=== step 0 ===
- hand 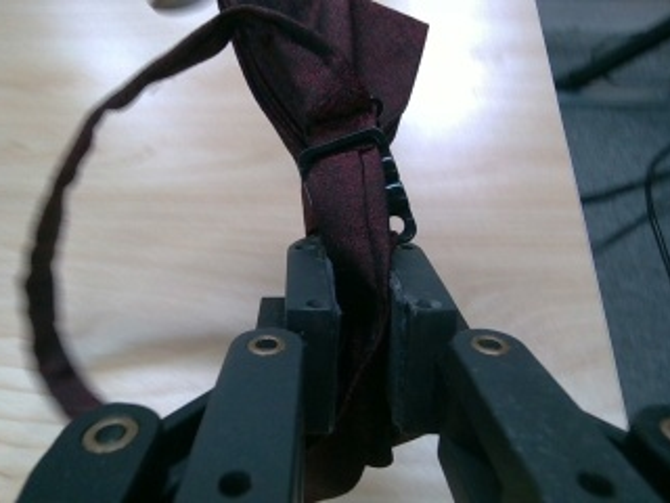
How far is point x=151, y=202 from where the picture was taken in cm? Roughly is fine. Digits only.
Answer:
22
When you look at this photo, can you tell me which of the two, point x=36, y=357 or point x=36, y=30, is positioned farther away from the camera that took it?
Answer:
point x=36, y=30
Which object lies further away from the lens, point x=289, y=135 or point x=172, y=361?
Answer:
point x=172, y=361
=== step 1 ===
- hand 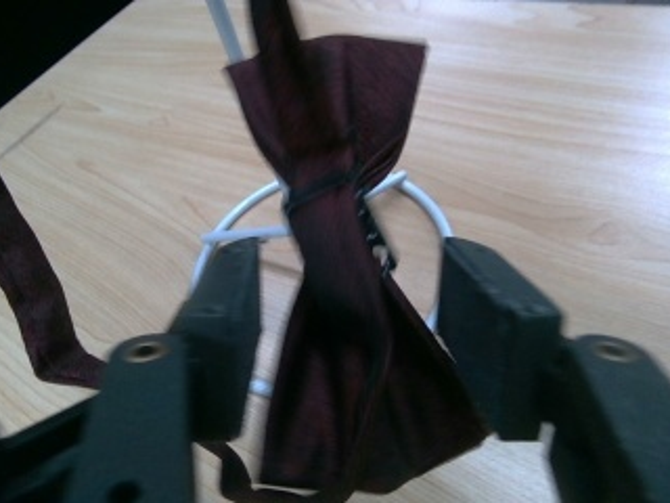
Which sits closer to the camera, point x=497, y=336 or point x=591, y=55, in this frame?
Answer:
point x=497, y=336
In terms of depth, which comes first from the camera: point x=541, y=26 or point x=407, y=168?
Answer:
point x=407, y=168
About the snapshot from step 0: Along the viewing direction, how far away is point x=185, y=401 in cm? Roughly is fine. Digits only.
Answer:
17
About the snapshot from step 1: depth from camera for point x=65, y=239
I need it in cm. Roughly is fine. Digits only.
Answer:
29
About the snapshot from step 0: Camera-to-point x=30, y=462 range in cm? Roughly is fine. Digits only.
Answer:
16
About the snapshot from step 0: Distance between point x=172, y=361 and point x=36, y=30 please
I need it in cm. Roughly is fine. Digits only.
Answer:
29
